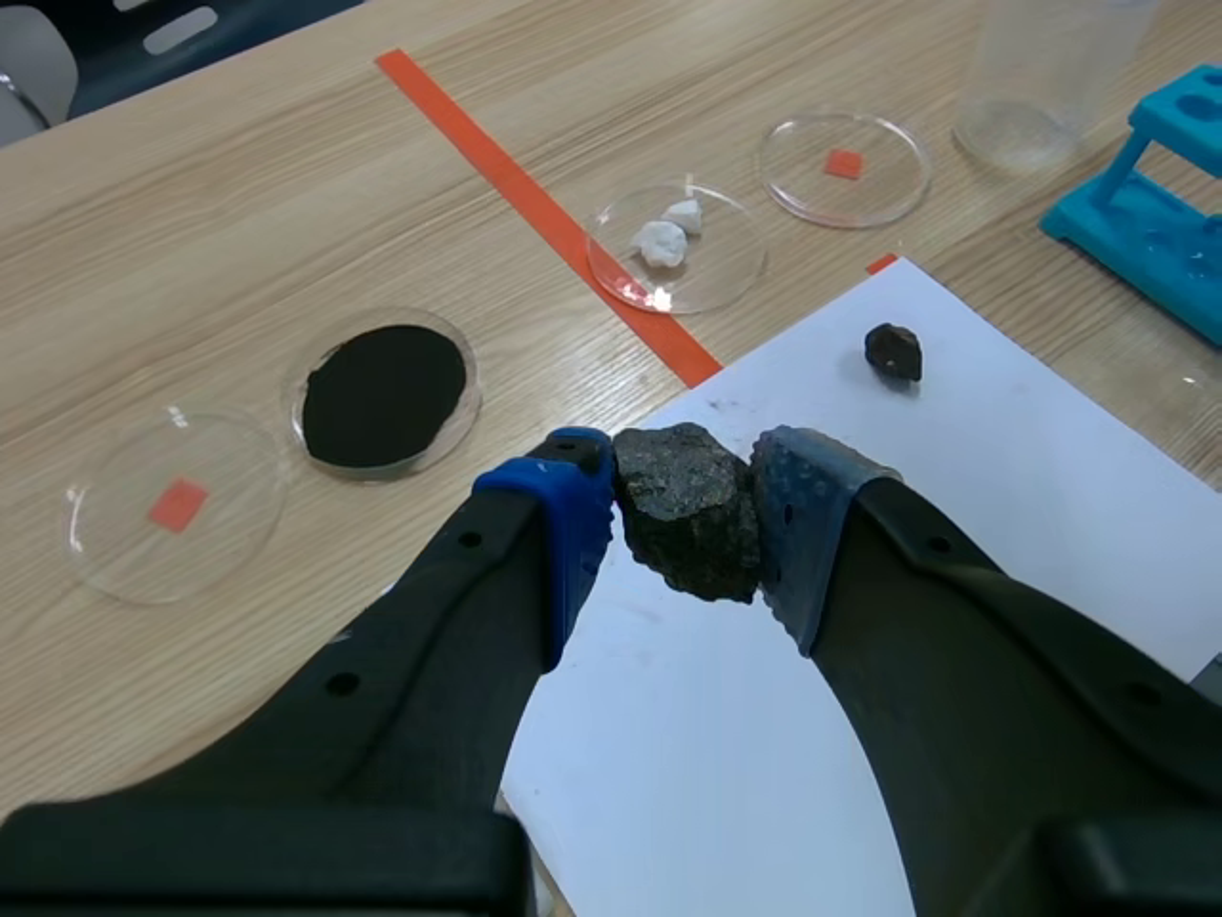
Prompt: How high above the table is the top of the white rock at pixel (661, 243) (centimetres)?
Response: 1.5 centimetres.

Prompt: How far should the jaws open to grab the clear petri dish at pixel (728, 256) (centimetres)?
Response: 9.0 centimetres.

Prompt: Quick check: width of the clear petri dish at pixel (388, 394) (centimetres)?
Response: 8.6 centimetres.

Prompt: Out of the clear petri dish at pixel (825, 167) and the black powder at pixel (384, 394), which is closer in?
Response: The black powder.

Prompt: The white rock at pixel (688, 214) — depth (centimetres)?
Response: 38.0 centimetres.

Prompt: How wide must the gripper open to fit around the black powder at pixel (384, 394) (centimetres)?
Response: 7.2 centimetres.

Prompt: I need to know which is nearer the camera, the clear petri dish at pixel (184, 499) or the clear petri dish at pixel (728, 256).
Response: The clear petri dish at pixel (184, 499).

